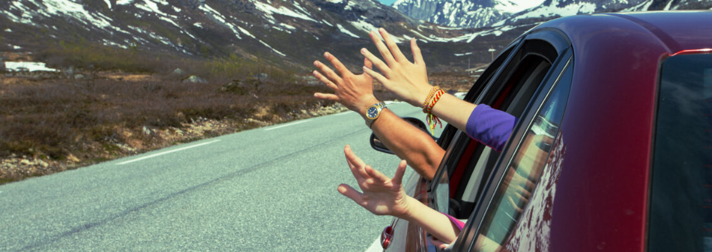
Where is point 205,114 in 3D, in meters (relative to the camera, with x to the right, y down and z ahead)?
(-4.36, -0.32, 14.20)

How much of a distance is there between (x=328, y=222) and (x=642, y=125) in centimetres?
359

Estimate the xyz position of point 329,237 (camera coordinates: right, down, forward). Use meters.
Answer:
(-0.20, 0.85, 3.73)

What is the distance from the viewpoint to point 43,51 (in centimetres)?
5878

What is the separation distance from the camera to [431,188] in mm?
1729

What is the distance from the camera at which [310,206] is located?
468 cm

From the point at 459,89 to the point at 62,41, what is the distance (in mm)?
52150

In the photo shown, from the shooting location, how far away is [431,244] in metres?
1.25

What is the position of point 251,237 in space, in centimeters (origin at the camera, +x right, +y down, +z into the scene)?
(-81, 87, 380)

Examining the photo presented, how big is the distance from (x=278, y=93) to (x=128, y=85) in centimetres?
900

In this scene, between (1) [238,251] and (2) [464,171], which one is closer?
(2) [464,171]

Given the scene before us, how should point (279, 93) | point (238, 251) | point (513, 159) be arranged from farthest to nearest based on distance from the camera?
point (279, 93), point (238, 251), point (513, 159)

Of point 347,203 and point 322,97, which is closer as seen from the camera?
point 322,97

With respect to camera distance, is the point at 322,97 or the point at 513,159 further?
the point at 322,97

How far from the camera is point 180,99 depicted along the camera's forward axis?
1891 centimetres

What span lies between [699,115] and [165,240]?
12.5ft

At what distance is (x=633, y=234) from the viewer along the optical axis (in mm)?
667

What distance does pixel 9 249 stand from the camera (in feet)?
12.7

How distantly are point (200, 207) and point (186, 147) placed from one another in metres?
5.12

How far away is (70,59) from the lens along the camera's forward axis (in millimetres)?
52406

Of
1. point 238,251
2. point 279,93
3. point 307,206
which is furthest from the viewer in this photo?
point 279,93

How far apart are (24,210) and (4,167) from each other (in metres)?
3.97

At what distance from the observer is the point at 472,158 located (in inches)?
76.5
